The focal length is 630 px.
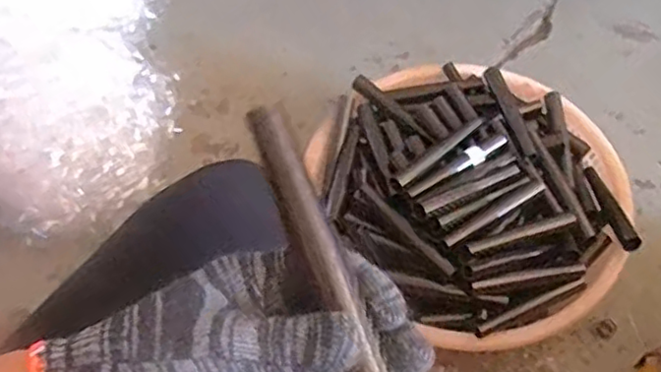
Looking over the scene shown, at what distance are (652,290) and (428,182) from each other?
1.207 feet

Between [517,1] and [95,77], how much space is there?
28.18 inches

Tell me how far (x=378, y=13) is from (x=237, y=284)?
93.9cm

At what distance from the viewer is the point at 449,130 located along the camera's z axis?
0.782m

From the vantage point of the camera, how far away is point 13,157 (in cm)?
77.9

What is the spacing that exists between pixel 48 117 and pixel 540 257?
60.1 centimetres

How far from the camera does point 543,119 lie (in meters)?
0.826

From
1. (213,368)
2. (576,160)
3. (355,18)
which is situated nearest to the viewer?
(213,368)

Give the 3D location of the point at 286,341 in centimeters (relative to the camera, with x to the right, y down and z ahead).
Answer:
(-1.7, 6.0, 24.4)

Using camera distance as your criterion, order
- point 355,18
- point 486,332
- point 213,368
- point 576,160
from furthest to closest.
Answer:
point 355,18
point 576,160
point 486,332
point 213,368

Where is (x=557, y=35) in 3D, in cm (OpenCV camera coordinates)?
(39.2, -26.0, 107.8)

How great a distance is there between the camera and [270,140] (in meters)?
0.261

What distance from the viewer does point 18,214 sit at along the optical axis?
0.838 m

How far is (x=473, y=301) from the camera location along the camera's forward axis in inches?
27.17

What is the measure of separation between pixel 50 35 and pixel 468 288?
1.912 ft

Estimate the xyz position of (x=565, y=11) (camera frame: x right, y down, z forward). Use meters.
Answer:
(0.417, -0.310, 1.107)

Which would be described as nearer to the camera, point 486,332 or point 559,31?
point 486,332

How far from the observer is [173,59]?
1091 mm

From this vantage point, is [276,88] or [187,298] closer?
[187,298]

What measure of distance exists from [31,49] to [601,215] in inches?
27.99

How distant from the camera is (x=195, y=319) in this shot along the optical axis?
0.253 meters

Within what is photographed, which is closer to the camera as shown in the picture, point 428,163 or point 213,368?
point 213,368

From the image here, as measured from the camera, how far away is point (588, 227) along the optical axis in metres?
0.724
